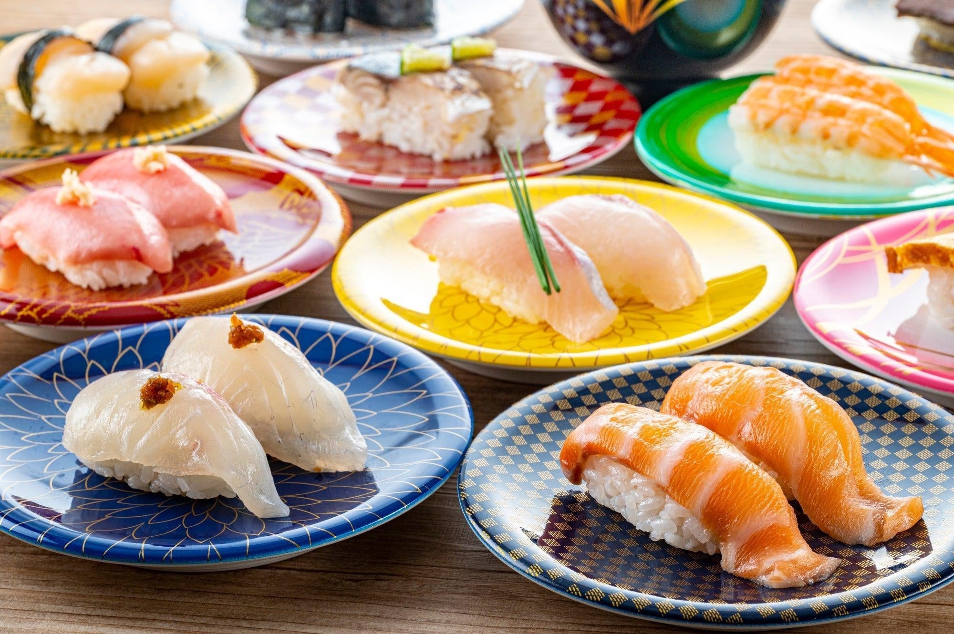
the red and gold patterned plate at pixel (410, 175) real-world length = 16.1 centimeters
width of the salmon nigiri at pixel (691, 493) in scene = 2.9 centimeters
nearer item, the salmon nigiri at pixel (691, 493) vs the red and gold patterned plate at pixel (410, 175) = the salmon nigiri
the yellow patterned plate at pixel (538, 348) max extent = 14.9 centimeters
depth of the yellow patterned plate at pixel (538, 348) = 49.0 centimeters
